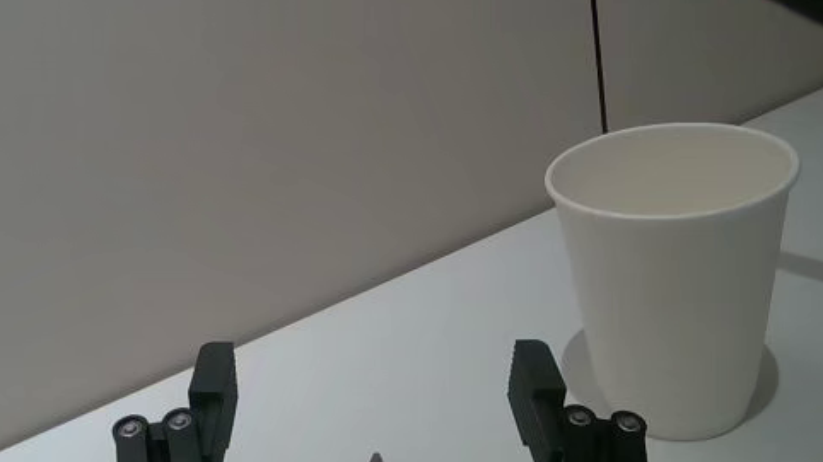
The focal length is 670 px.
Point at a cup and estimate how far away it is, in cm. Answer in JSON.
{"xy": [671, 282], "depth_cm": 23.6}
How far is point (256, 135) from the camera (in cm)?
39.5
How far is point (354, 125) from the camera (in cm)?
41.8
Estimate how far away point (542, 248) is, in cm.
45.0
